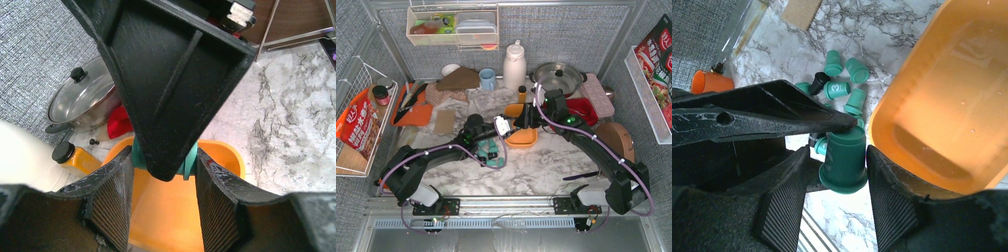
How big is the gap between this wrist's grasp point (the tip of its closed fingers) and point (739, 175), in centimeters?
8.1

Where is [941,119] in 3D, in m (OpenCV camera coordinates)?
(0.147, -0.011, 0.301)

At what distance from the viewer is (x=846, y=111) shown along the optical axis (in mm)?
360

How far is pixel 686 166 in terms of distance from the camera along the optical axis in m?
0.134

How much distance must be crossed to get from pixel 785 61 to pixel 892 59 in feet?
0.894

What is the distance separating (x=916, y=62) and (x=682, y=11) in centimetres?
64.8

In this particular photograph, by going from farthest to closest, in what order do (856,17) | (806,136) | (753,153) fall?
(806,136), (856,17), (753,153)

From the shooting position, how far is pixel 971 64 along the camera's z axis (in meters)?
0.283

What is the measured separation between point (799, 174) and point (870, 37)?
0.335 metres

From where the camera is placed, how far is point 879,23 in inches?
14.53

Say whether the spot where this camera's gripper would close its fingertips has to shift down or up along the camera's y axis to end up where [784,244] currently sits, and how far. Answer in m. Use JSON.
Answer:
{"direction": "down", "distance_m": 0.030}

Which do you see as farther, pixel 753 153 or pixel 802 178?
pixel 753 153

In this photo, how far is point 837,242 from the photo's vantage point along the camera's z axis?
39.0cm

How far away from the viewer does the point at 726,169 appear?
15.6 centimetres

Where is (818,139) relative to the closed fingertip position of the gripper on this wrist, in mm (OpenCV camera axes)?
(-37, 6, 243)

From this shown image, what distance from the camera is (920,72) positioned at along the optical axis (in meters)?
0.312

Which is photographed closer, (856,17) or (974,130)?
(974,130)

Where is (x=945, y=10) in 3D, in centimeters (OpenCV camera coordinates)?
(13.0, -14.6, 25.4)

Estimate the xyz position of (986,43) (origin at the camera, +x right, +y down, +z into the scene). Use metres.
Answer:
(0.196, -0.113, 0.275)

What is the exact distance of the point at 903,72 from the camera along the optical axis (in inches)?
10.90

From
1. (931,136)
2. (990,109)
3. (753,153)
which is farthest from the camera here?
(931,136)

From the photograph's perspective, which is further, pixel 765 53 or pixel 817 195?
pixel 765 53

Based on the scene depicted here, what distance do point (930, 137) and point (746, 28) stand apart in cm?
58.5

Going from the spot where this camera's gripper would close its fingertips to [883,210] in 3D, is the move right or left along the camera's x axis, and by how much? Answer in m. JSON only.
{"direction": "right", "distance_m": 0.025}

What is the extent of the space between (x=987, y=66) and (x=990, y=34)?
0.043 meters

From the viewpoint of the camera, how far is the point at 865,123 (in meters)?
0.373

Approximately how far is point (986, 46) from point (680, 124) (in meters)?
0.345
